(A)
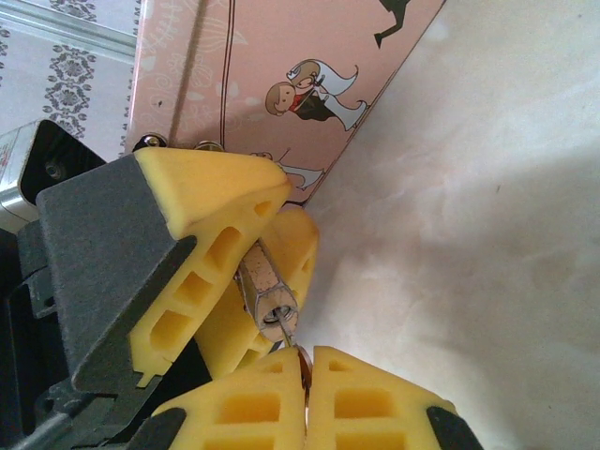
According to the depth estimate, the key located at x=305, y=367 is 8.0 centimetres from the camera.
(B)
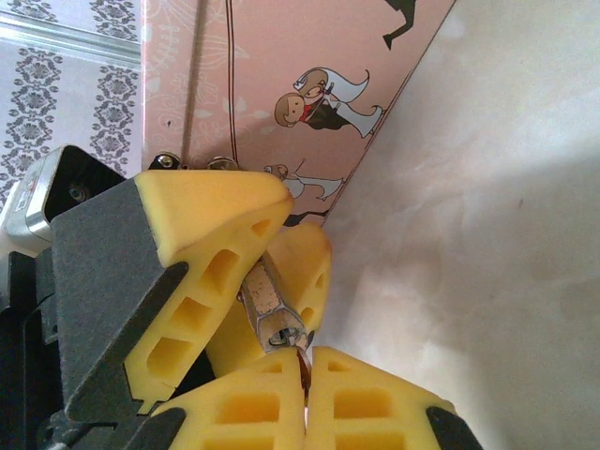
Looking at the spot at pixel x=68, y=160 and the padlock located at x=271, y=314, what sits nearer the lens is the padlock located at x=271, y=314.
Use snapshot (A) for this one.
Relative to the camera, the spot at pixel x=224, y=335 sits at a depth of 12.0 centimetres.
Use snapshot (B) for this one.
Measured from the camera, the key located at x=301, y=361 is 8.2 centimetres away.
